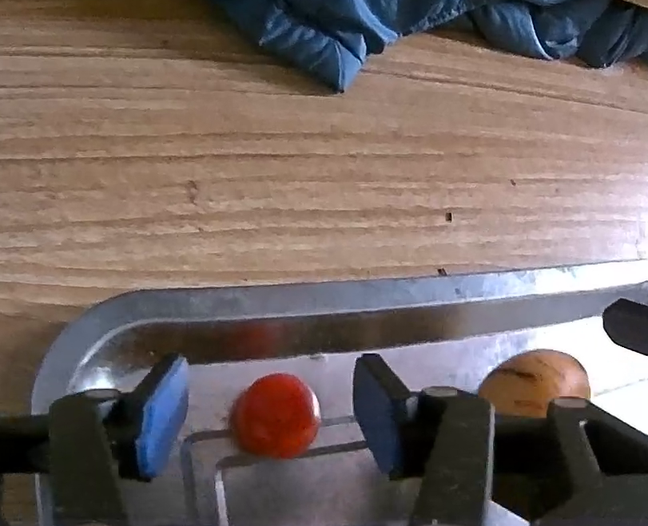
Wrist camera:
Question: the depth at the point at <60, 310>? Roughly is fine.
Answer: 18 centimetres

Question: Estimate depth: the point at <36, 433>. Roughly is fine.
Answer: 9 centimetres

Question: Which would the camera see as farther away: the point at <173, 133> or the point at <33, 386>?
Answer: the point at <173, 133>

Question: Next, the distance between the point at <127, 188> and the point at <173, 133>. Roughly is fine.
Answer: 3 centimetres

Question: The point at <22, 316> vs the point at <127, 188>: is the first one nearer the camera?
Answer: yes

